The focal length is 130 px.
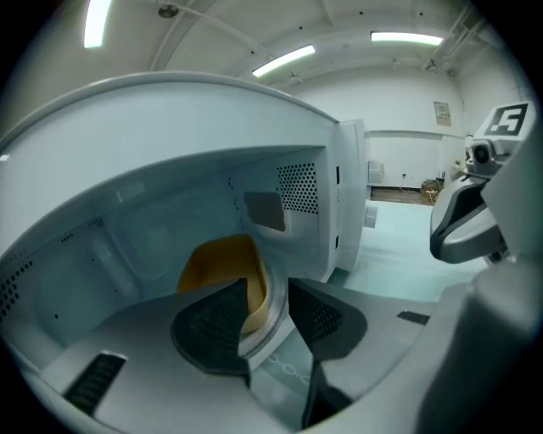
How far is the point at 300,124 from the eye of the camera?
8.1 centimetres

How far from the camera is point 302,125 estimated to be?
83mm

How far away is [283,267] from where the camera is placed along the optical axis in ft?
0.69

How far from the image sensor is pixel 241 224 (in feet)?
1.08

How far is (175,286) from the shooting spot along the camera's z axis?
19.9 cm

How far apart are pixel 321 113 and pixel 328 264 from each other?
0.20 m

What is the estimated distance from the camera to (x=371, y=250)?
252mm

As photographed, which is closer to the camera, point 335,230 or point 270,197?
point 335,230

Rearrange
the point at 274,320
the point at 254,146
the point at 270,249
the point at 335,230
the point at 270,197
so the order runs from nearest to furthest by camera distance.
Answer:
the point at 254,146 → the point at 274,320 → the point at 335,230 → the point at 270,197 → the point at 270,249

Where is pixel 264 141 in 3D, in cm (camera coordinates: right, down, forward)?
(-0.4, -4.0, 6.2)

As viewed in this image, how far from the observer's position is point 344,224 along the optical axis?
0.592 feet

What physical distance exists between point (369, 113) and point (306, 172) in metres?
2.74

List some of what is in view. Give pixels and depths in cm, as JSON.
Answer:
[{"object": "yellow container", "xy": [220, 262], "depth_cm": 22.9}]

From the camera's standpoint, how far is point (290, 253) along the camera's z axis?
233 millimetres

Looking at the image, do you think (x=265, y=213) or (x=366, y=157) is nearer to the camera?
(x=366, y=157)

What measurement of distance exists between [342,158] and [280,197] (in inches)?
4.08

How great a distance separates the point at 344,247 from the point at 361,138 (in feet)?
0.54

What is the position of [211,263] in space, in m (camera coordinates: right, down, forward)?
(-0.114, 0.088, 0.224)
